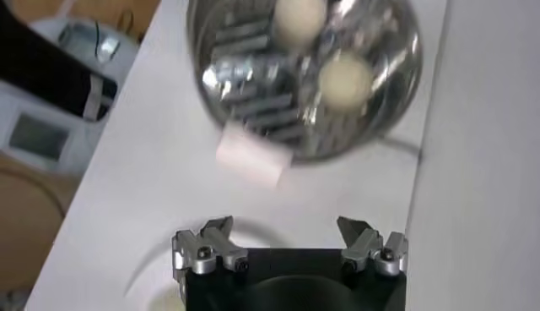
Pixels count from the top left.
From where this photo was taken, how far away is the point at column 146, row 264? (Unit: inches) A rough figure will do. From where the picture was taken, the point at column 146, row 264 is about 18 inches away.
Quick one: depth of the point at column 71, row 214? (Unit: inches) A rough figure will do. The distance from the camera to the point at column 71, row 214 is 18 inches.
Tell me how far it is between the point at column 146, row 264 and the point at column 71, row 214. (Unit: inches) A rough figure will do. The segment joining the point at column 146, row 264 and the point at column 71, row 214 has a length of 6 inches.
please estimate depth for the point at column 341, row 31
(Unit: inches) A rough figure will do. The photo places the point at column 341, row 31 at a depth of 17 inches.
